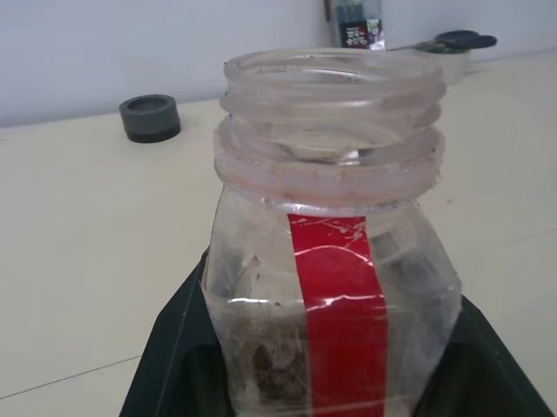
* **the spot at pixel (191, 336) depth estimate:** 2.4 inches
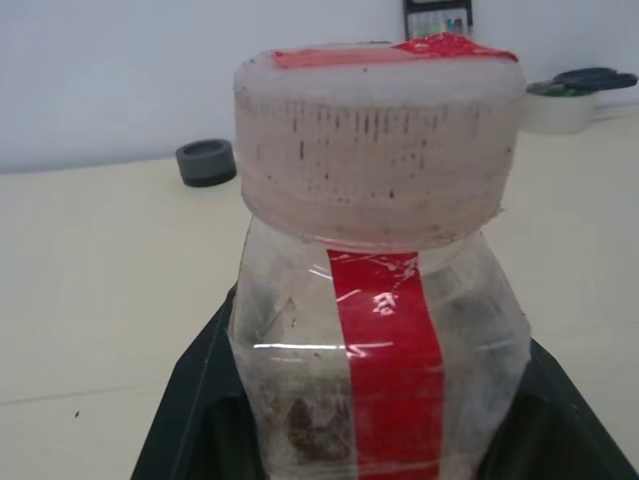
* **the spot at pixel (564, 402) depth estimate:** 2.5 inches
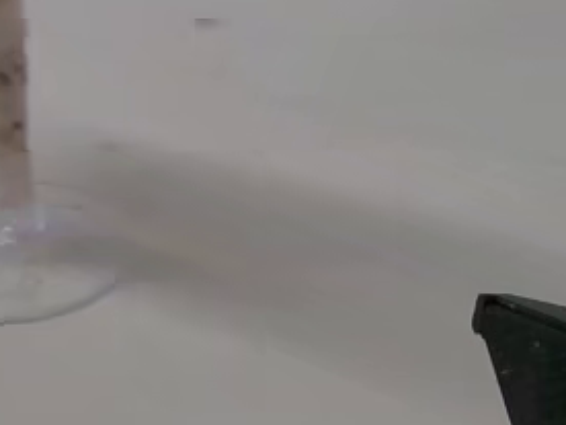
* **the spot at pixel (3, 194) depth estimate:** 9.1 inches
